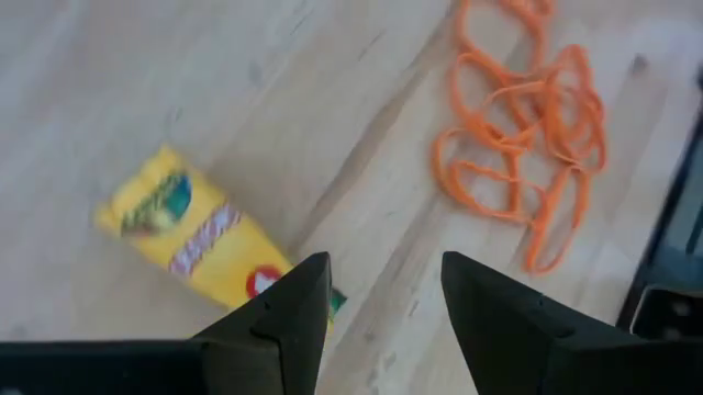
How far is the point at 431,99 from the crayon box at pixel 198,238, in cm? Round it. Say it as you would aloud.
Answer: thirteen centimetres
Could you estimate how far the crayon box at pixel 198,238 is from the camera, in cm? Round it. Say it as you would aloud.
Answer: thirteen centimetres
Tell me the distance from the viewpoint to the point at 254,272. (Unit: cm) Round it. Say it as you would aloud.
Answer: thirteen centimetres
